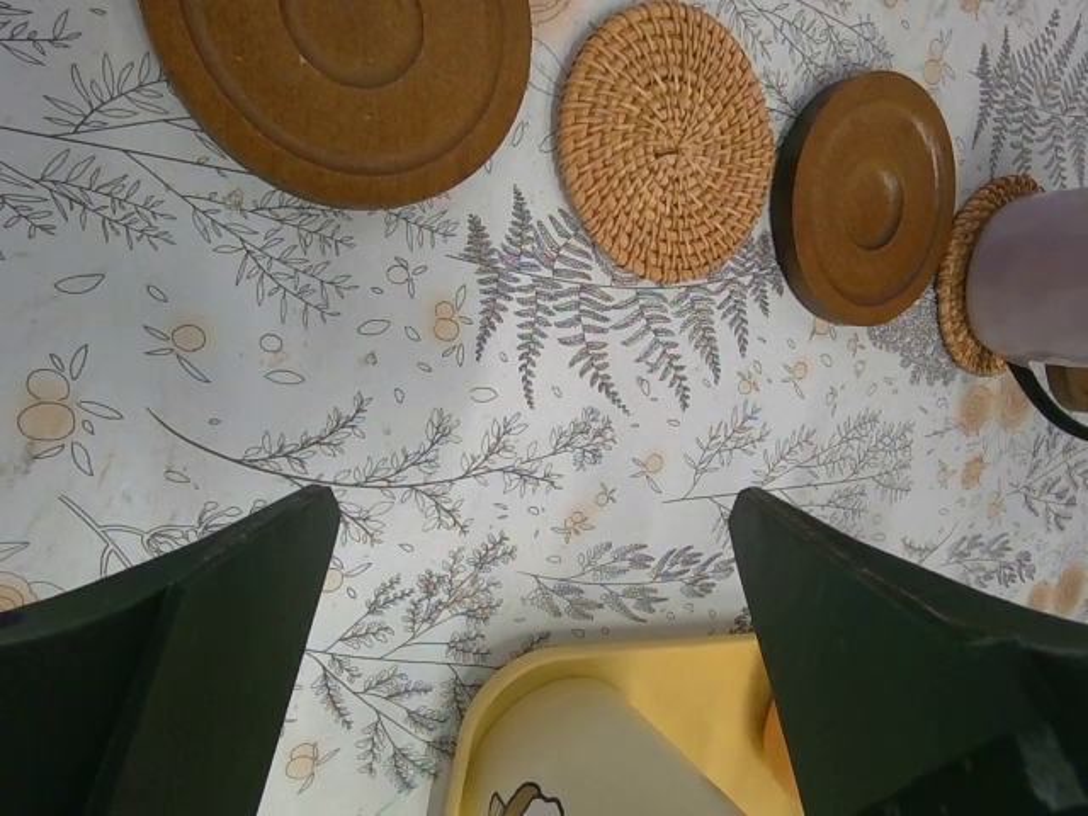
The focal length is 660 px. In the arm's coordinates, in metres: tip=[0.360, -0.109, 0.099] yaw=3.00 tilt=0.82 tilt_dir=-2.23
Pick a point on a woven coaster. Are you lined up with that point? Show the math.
Woven coaster: pixel (667, 143)
Spot straight below the gripper: (413, 429)
Error right in the image ≈ 0.097 m
Error up in the image ≈ 0.101 m
Image right, in the arm's axes = (cos(yaw), sin(yaw)) = (cos(3.00), sin(3.00)) = (-0.990, 0.141)
Image up, in the arm's axes = (-sin(yaw), cos(yaw)) = (-0.141, -0.990)
Move = error right × image right + error up × image up = 0.097 × (-0.990, 0.141) + 0.101 × (-0.141, -0.990) = (-0.110, -0.086) m
Goal = tip + move = (0.360, -0.109) + (-0.110, -0.086) = (0.250, -0.195) m
Distance to move = √((-0.110)² + (-0.086)²) = 0.140 m
Lined up (within 0.02 m)? 0.140 ≥ 0.02, so no
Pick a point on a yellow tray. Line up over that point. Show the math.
Yellow tray: pixel (701, 689)
Spot straight below the gripper: (413, 429)
Error right in the image ≈ 0.133 m
Error up in the image ≈ -0.137 m
Image right, in the arm's axes = (cos(yaw), sin(yaw)) = (cos(3.00), sin(3.00)) = (-0.990, 0.141)
Image up, in the arm's axes = (-sin(yaw), cos(yaw)) = (-0.141, -0.990)
Move = error right × image right + error up × image up = 0.133 × (-0.990, 0.141) + (-0.137) × (-0.141, -0.990) = (-0.112, 0.154) m
Goal = tip + move = (0.360, -0.109) + (-0.112, 0.154) = (0.248, 0.045) m
Distance to move = √((-0.112)² + 0.154²) = 0.190 m
Lined up already (within 0.02 m)? 0.190 ≥ 0.02, so no
